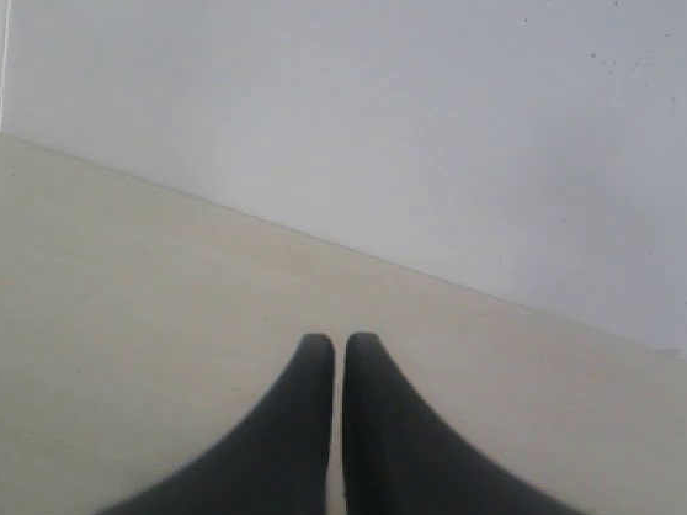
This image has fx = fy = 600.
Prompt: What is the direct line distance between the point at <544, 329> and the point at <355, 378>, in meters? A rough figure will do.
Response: The distance separating the point at <544, 329> and the point at <355, 378> is roughly 0.63 meters.

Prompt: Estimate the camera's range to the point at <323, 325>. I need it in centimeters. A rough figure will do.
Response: The point at <323, 325> is at a depth of 55 centimeters.

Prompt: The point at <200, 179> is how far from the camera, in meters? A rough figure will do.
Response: The range from the camera to the point at <200, 179> is 0.70 meters.

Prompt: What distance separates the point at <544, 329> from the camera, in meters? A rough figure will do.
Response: From where the picture was taken, the point at <544, 329> is about 0.68 meters away.

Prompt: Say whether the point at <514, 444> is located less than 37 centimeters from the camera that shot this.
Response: No.

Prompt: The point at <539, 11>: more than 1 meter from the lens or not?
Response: No.

